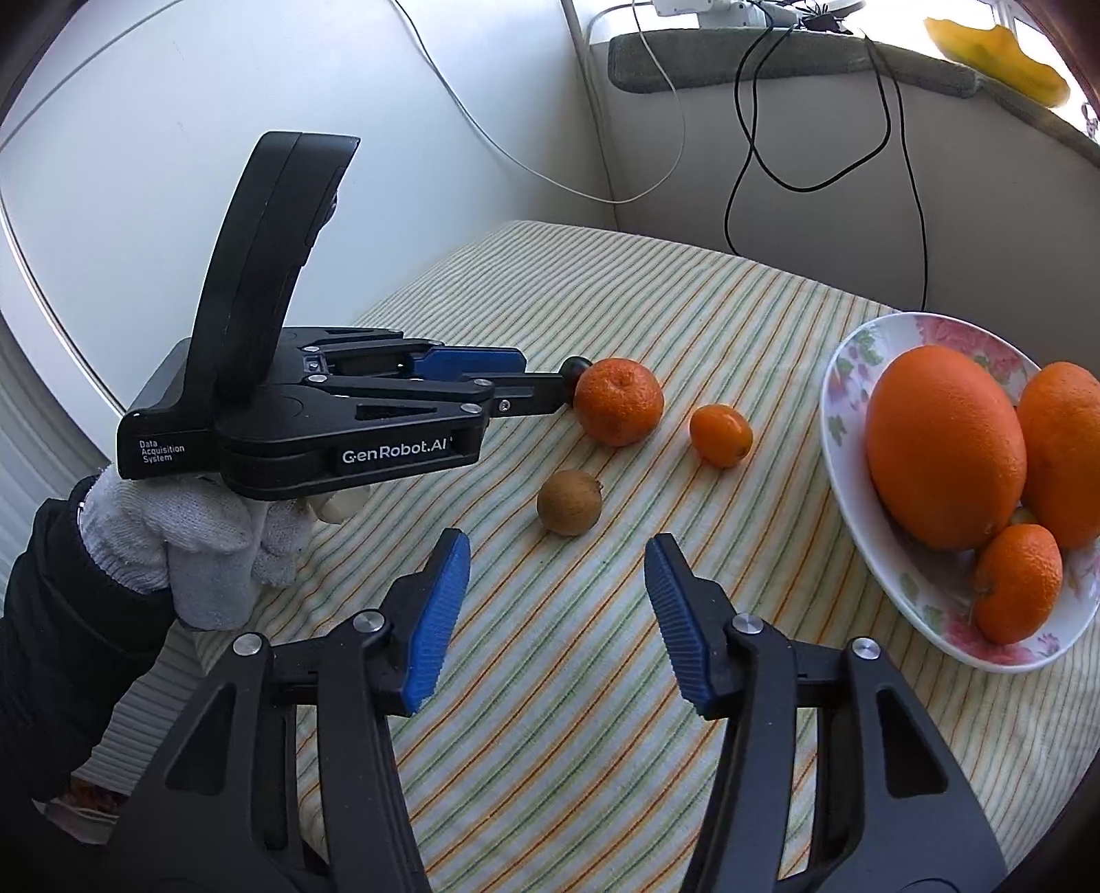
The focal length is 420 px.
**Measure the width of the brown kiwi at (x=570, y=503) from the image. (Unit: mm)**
25 mm

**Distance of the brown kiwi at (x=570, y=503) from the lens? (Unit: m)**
0.155 m

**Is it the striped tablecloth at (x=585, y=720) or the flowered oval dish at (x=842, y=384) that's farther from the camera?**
The flowered oval dish

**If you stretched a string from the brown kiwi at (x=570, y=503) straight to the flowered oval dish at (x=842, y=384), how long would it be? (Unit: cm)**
12.2 cm

